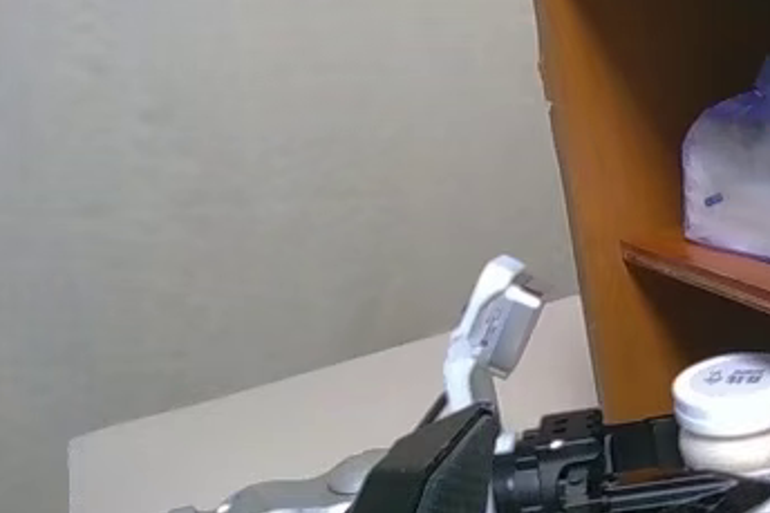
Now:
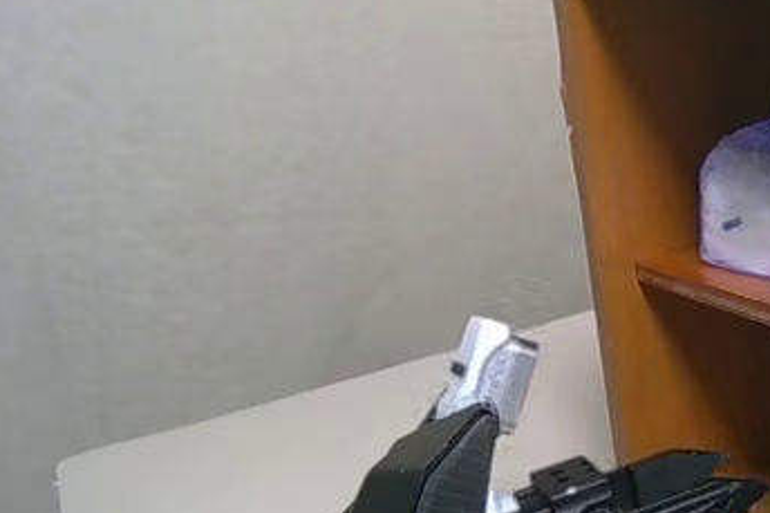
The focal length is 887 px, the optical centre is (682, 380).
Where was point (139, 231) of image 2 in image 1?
[156, 211]
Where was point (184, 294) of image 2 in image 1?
[201, 273]
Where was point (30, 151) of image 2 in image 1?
[47, 132]
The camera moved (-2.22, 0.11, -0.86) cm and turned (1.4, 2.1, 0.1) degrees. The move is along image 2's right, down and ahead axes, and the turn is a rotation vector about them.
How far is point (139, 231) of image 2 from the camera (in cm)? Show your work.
Match in image 1: (156, 211)
Lens distortion: small
Without the rotation = (156, 211) rotated by (-1.4, -2.1, -0.1) degrees = (113, 231)
Parallax in x = 113 - 139 = -26 px
Pixels from centre = 113 - 682 = -569 px
Depth = (focal length * move right - pixels from centre * move ahead) / parallax = (887 * (-2.22) - (-569) * (-0.86)) / (-26) = (-1969.14 - 489.34) / (-26) = -2458.48 / (-26) = 94.6 cm
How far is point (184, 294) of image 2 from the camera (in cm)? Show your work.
Match in image 1: (201, 273)
Lens distortion: small
Without the rotation = (201, 273) rotated by (-1.4, -2.1, -0.1) degrees = (159, 294)
Parallax in x = 159 - 184 = -25 px
Pixels from centre = 159 - 682 = -523 px
Depth = (focal length * move right - pixels from centre * move ahead) / parallax = (887 * (-2.22) - (-523) * (-0.86)) / (-25) = (-1969.14 - 449.78) / (-25) = -2418.92 / (-25) = 96.8 cm
